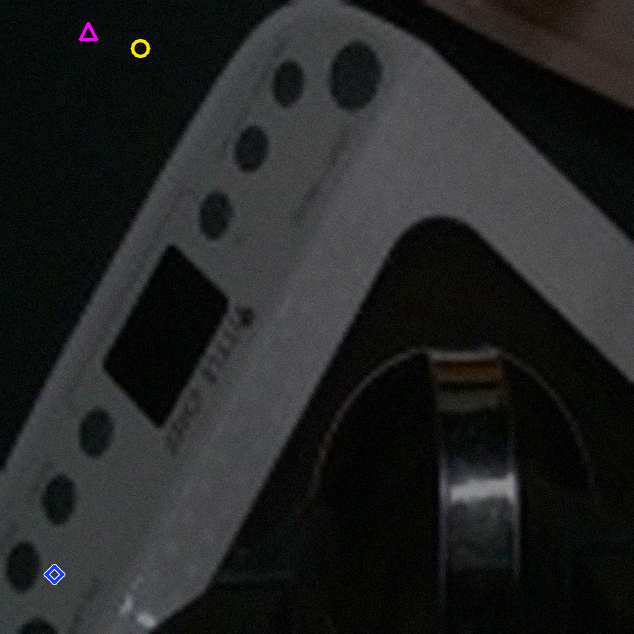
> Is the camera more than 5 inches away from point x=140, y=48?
Yes.
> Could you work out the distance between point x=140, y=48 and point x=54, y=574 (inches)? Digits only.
4.9
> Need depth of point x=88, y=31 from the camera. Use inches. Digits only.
11.4
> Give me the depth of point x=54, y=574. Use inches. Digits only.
10.7
